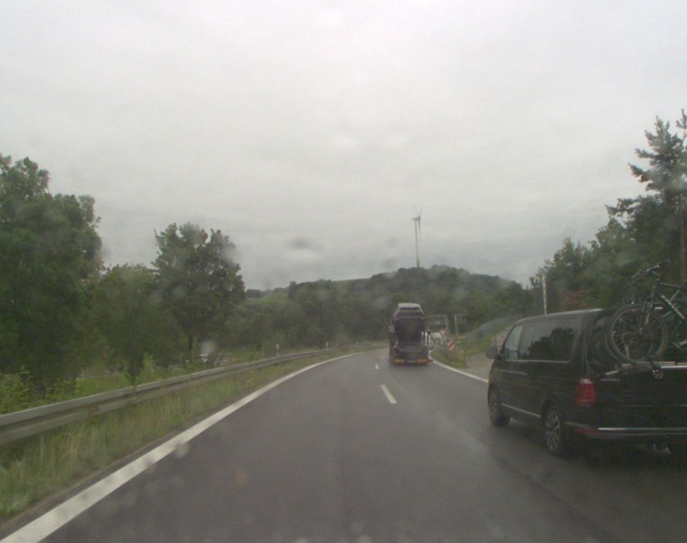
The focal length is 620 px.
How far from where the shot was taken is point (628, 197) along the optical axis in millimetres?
29637

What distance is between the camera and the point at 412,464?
7276mm

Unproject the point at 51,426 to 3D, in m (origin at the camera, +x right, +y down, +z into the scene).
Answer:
(-3.60, 1.89, 7.25)

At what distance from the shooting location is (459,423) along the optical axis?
11018 mm

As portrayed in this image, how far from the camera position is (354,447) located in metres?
8.64

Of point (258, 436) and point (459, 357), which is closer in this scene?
point (258, 436)

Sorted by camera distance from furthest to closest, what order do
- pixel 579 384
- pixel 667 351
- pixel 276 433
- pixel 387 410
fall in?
pixel 387 410
pixel 276 433
pixel 579 384
pixel 667 351

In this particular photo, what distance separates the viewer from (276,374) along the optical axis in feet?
81.4

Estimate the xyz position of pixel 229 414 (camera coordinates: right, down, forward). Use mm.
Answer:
(-2412, 2970, 12563)

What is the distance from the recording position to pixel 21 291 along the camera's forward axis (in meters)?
27.8

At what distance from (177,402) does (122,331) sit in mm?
56055

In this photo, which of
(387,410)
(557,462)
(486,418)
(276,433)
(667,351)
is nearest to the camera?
(667,351)

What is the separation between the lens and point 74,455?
6920mm

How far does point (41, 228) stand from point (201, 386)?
18013 mm

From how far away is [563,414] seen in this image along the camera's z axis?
26.0ft

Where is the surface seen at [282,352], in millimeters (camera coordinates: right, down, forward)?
(-3272, 4296, 32265)

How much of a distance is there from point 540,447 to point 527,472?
1.83 metres

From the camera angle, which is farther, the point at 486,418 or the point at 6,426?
the point at 486,418

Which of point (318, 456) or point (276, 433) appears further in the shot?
point (276, 433)

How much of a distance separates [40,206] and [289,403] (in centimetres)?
1831

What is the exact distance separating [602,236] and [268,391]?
6804 cm

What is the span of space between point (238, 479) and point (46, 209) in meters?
25.5

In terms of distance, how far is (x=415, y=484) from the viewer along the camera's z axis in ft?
21.1
